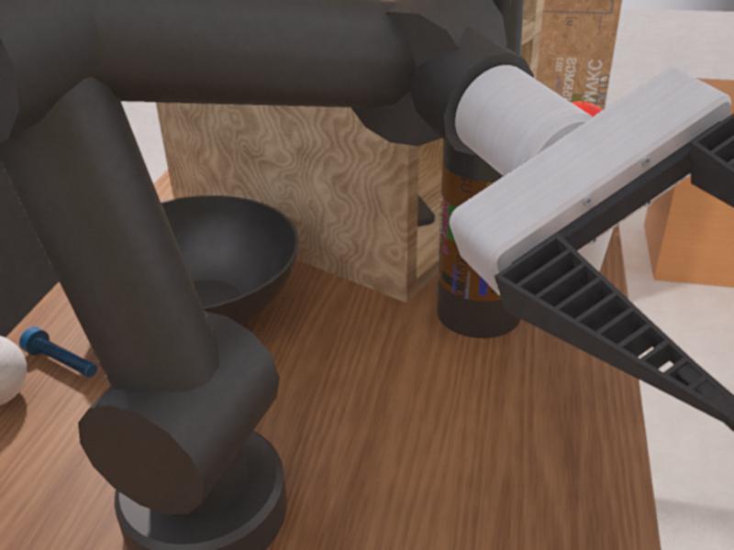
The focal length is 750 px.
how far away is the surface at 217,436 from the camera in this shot Approximately 16.3 inches.
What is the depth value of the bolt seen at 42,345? 24.8 inches.
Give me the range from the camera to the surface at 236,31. The surface at 236,31 sits about 14.6 inches away.
